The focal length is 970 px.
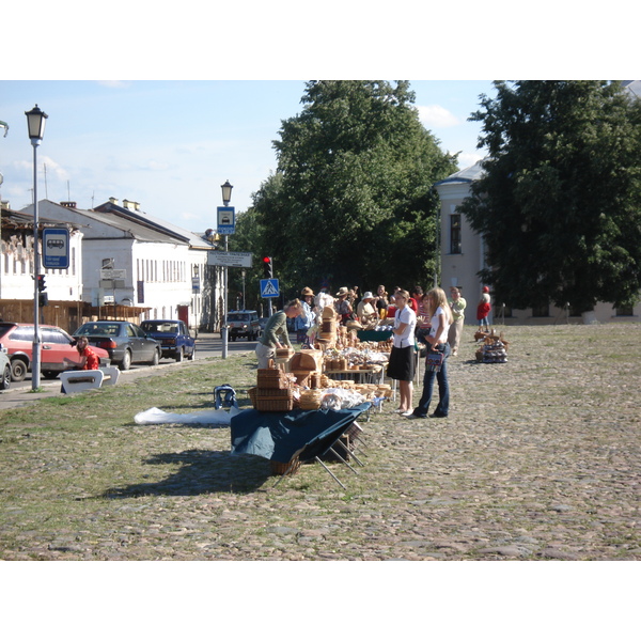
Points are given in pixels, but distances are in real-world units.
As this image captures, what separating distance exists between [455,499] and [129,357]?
23.4m

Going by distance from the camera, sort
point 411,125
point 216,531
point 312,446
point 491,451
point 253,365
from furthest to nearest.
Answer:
point 411,125 > point 253,365 > point 491,451 > point 312,446 > point 216,531

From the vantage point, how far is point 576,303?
170 feet

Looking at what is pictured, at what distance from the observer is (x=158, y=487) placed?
9.45 m

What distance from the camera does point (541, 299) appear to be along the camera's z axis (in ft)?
168

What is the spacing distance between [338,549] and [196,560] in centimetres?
103

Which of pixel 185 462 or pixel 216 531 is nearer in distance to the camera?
pixel 216 531

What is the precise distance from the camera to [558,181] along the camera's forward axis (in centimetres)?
4738

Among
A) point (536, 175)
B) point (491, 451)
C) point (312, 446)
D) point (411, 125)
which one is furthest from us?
point (411, 125)

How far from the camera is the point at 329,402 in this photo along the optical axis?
398 inches

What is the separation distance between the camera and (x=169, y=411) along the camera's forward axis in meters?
15.9

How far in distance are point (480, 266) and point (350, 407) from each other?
50180 millimetres

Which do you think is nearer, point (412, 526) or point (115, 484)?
point (412, 526)

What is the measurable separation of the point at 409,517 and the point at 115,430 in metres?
6.94

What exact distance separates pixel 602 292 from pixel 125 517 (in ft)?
150

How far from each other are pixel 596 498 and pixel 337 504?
2.31m

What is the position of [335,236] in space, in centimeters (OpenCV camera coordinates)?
(87, -472, 5453)

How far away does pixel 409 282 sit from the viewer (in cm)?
6078

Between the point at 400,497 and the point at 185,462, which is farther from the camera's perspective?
the point at 185,462

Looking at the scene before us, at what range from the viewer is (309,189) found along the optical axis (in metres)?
54.7

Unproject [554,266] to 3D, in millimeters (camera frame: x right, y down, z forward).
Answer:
(12066, -2776, 49844)

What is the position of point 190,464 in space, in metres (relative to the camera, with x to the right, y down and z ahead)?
(-1.44, 1.60, 10.78)

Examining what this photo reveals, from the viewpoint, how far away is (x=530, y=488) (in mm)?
9148
